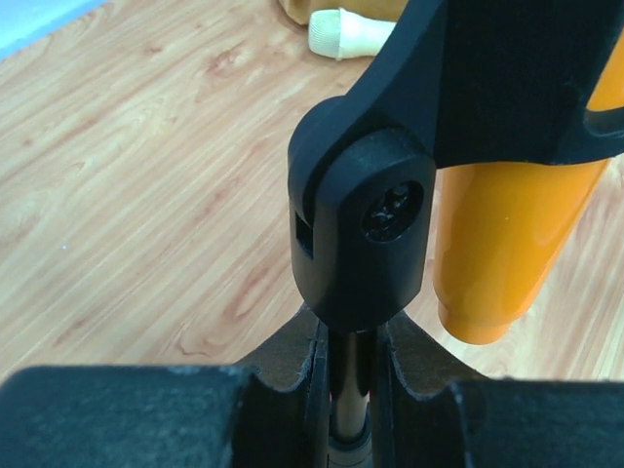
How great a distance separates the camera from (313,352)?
0.276ft

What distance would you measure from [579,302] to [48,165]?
47.8 centimetres

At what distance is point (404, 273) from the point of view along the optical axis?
79 mm

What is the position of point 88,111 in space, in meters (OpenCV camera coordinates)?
(-0.207, -0.114, 0.414)

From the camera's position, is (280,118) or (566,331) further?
(280,118)

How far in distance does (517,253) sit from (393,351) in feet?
0.12

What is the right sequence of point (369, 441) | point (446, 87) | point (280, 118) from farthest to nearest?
point (280, 118) → point (369, 441) → point (446, 87)

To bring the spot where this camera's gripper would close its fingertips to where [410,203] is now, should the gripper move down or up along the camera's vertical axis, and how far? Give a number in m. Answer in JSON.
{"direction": "up", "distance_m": 0.024}

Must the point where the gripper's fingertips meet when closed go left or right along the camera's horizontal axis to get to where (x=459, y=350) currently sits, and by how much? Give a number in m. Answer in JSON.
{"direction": "right", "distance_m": 0.103}

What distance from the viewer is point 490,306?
0.11 m

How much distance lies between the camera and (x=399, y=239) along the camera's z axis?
0.07 meters

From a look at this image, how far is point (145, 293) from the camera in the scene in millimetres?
340

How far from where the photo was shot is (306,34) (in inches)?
18.54

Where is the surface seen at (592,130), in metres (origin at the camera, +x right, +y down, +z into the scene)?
(0.048, -0.018, 0.067)

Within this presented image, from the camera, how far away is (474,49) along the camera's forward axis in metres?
0.06

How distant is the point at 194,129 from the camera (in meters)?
0.41

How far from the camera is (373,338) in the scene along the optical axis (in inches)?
3.86

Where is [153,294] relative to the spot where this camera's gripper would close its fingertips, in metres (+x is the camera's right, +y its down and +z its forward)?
(-0.136, 0.029, 0.192)

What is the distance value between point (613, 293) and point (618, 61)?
0.37m

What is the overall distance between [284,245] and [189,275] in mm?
79

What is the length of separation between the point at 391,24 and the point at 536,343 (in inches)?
13.46

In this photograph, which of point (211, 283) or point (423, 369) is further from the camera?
point (211, 283)

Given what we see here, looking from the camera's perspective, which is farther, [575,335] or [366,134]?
[575,335]

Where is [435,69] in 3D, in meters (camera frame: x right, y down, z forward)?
(0.019, -0.025, 0.062)

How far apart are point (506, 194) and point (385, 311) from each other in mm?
34

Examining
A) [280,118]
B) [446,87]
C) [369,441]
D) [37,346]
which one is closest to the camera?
[446,87]

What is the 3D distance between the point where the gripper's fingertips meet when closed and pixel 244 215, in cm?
23.7
